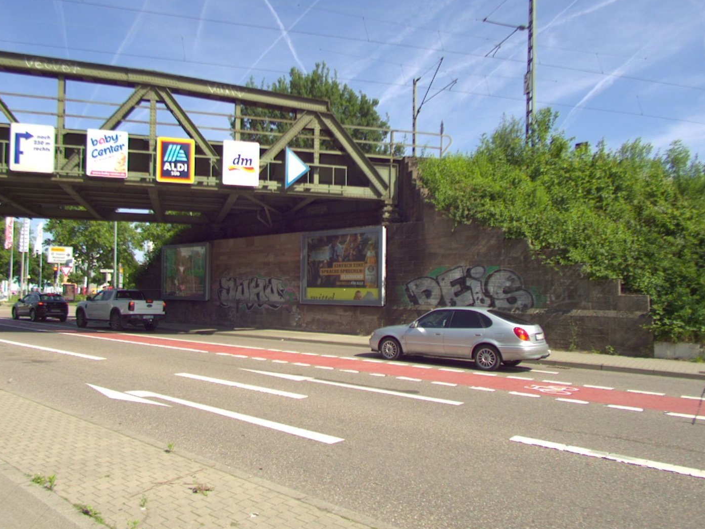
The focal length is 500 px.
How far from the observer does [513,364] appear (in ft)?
36.9

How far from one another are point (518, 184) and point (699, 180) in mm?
7659

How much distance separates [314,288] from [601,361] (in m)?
10.3

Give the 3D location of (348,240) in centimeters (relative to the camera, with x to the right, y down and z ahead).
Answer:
(-21, -87, 1923)

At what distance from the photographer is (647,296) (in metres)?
14.1

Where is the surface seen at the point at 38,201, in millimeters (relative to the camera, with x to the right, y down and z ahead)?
(-13271, -2591, 20062)

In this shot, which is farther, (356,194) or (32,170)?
(356,194)

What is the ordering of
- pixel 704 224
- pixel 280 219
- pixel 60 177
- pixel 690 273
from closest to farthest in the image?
pixel 690 273
pixel 60 177
pixel 704 224
pixel 280 219

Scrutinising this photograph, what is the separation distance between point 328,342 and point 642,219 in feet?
36.4

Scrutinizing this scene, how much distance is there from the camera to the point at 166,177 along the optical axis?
16337 mm

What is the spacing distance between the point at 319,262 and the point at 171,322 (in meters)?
10.5

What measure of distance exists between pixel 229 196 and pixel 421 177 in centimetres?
696

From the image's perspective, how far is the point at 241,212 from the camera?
24130mm

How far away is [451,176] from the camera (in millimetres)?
18330

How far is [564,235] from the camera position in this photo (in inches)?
628

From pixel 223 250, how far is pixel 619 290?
16.3m

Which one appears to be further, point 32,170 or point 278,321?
point 278,321

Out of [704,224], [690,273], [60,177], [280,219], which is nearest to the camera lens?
[690,273]

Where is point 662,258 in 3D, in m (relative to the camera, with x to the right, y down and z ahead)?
(8.56, -0.16, 15.13)

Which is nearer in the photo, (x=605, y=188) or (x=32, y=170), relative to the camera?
(x=32, y=170)

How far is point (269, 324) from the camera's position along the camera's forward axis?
71.1 feet

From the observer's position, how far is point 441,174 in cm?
1859

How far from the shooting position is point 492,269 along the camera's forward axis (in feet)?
53.8
